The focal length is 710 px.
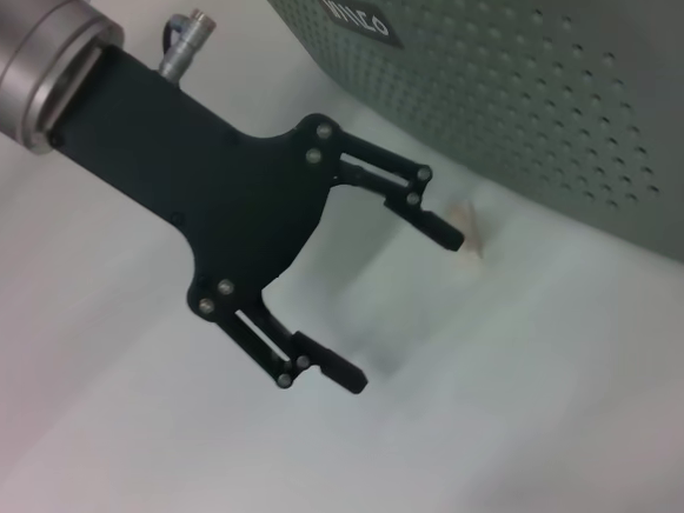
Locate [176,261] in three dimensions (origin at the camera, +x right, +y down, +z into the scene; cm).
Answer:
(-10.4, 0.3, 45.0)

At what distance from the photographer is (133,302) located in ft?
1.479

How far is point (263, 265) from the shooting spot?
0.237 metres

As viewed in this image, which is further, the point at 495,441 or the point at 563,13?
the point at 495,441

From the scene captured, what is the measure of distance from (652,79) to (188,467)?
0.278 metres

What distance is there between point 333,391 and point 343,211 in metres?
0.106

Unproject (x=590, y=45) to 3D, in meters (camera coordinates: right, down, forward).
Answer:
(0.066, -0.056, 0.189)

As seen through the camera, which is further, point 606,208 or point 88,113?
point 606,208

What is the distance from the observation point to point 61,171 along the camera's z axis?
0.590 meters

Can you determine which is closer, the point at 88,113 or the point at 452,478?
the point at 88,113

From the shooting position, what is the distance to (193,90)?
0.545 meters

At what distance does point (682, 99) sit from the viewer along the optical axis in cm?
18.1

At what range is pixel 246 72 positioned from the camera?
1.703ft

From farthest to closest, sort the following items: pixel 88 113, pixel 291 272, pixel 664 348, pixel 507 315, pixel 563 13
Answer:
pixel 291 272, pixel 507 315, pixel 664 348, pixel 88 113, pixel 563 13

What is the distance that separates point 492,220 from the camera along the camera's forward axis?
0.336 m

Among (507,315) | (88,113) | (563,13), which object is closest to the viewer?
(563,13)

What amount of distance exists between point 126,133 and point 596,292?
19.0cm

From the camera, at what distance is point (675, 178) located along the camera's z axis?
216 millimetres

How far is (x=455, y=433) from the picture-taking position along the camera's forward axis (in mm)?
291

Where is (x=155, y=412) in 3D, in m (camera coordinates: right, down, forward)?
(-0.101, 0.085, 0.390)

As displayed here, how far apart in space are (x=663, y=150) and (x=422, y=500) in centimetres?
16.2

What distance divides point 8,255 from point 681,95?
0.518 meters

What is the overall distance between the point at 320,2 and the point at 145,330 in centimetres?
22.4
